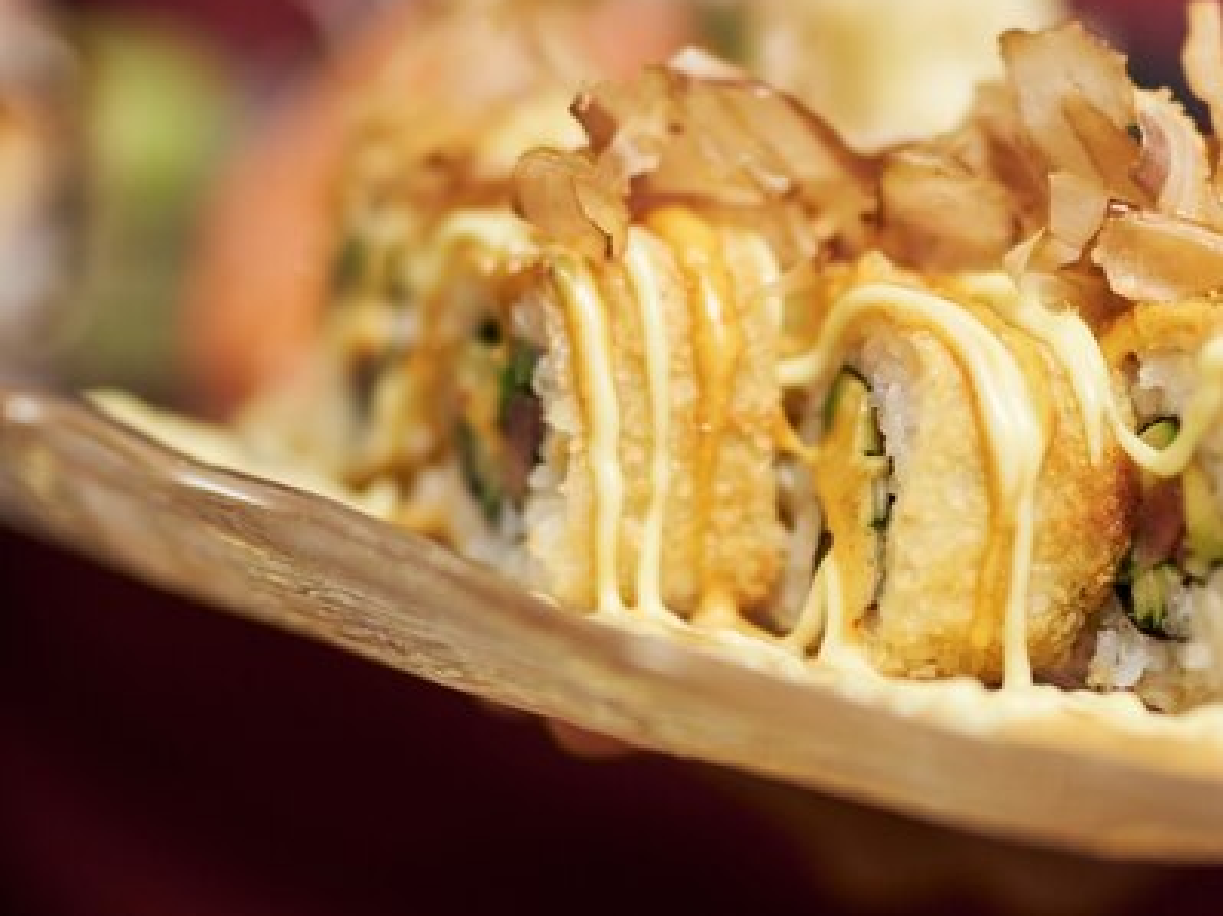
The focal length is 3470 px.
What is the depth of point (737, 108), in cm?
37.3
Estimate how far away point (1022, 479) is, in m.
0.341
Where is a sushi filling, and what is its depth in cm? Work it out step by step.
Location: (856, 461)
Endpoints: (841, 372), (878, 601)
Span in the image = √((878 - 841)² + (601 - 372)²) = 232 px
Physical span ≈ 2.4 cm
Depth = focal length × physical span / span in the image = 3470 × 2.4 / 232 = 35.9 cm
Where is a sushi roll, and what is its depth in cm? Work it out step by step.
Location: (951, 485)
Endpoints: (881, 261), (1016, 681)
Span in the image = √((1016 - 881)² + (681 - 261)²) = 441 px
Physical span ≈ 4.4 cm
Depth = focal length × physical span / span in the image = 3470 × 4.4 / 441 = 34.6 cm
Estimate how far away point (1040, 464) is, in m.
0.342
